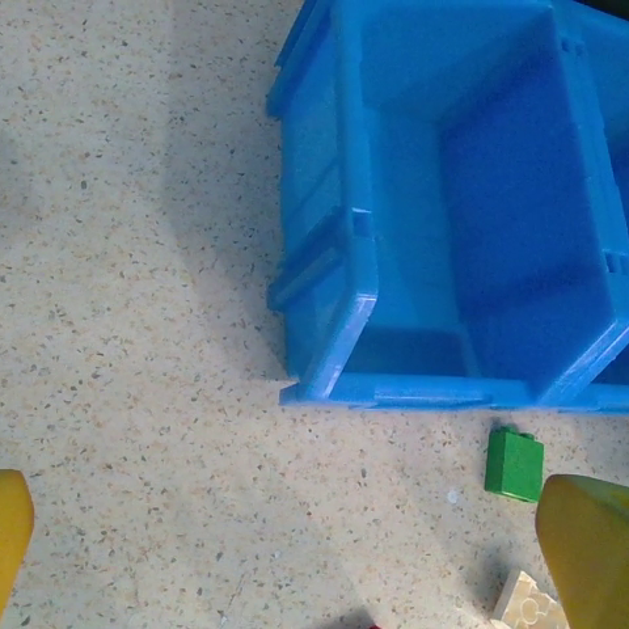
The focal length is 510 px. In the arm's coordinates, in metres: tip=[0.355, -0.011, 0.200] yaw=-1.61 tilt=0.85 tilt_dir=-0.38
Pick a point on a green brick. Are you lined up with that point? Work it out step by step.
Green brick: pixel (513, 463)
Where the gripper would land if it went straight down: (152, 487)
Gap right in the image ≈ 0.221 m
Gap up in the image ≈ 0.017 m
Image right, in the arm's axes = (cos(yaw), sin(yaw)) = (cos(-1.61), sin(-1.61)) = (-0.039, -0.999)
Image up, in the arm's axes = (-sin(yaw), cos(yaw)) = (0.999, -0.039)
Move = gap right × image right + gap up × image up = 0.221 × (-0.039, -0.999) + 0.017 × (0.999, -0.039) = (0.008, -0.221) m
New position = tip + move = (0.355, -0.011) + (0.008, -0.221) = (0.363, -0.232) m
Length of the move = √(0.008² + (-0.221)²) = 0.221 m
Lined up (within 0.02 m)? 0.221 ≥ 0.02, so no
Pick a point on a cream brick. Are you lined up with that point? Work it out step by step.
Cream brick: pixel (531, 606)
Where the gripper would land if it went straight down: (152, 487)
Gap right in the image ≈ 0.227 m
Gap up in the image ≈ -0.066 m
Image right, in the arm's axes = (cos(yaw), sin(yaw)) = (cos(-1.61), sin(-1.61)) = (-0.039, -0.999)
Image up, in the arm's axes = (-sin(yaw), cos(yaw)) = (0.999, -0.039)
Move = gap right × image right + gap up × image up = 0.227 × (-0.039, -0.999) + (-0.066) × (0.999, -0.039) = (-0.075, -0.224) m
New position = tip + move = (0.355, -0.011) + (-0.075, -0.224) = (0.280, -0.235) m
Length of the move = √((-0.075)² + (-0.224)²) = 0.236 m
Lined up (within 0.02 m)? 0.236 ≥ 0.02, so no
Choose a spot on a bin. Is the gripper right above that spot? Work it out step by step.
Bin: pixel (328, 288)
Where the gripper would land if it went straight down: (152, 487)
Gap right in the image ≈ 0.059 m
Gap up in the image ≈ 0.085 m
Image right, in the arm's axes = (cos(yaw), sin(yaw)) = (cos(-1.61), sin(-1.61)) = (-0.039, -0.999)
Image up, in the arm's axes = (-sin(yaw), cos(yaw)) = (0.999, -0.039)
Move = gap right × image right + gap up × image up = 0.059 × (-0.039, -0.999) + 0.085 × (0.999, -0.039) = (0.083, -0.062) m
New position = tip + move = (0.355, -0.011) + (0.083, -0.062) = (0.438, -0.073) m
Length of the move = √(0.083² + (-0.062)²) = 0.104 m
Lined up (within 0.02 m)? 0.104 ≥ 0.02, so no
